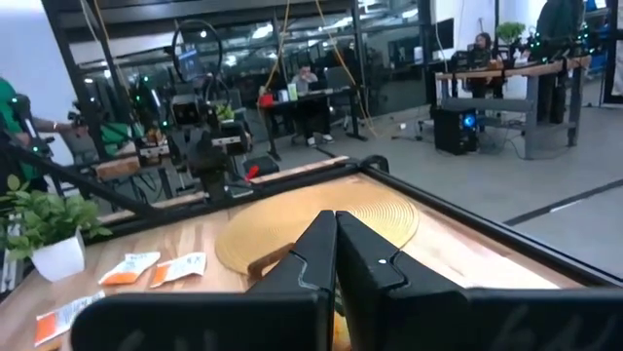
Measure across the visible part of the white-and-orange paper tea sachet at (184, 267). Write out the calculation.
Physical size ≈ 8.2 cm
Edges: (154, 275), (205, 262)
Apparent size = √((205 − 154)² + (275 − 262)²) = 53 px
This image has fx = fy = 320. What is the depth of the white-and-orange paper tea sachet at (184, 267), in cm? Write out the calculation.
Distance = focal length × physical size ÷ apparent size = 320 × 8.2 ÷ 53 = 49.5 cm
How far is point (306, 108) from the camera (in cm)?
439.2
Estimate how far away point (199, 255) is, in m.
0.537
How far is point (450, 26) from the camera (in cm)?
380.9
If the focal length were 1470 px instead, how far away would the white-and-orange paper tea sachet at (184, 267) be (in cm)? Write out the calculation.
Distance = focal length × physical size ÷ apparent size = 1470 × 8.2 ÷ 53 = 227.4 cm
